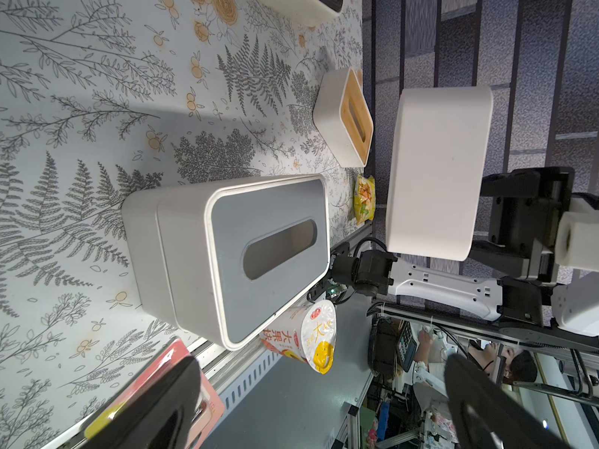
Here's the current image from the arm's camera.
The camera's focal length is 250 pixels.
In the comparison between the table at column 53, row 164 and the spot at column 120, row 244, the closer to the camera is the table at column 53, row 164.
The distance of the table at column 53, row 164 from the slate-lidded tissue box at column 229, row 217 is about 139 millimetres.
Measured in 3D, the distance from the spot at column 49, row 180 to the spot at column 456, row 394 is 282 millimetres.
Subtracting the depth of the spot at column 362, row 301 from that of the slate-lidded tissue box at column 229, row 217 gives -612 millimetres.
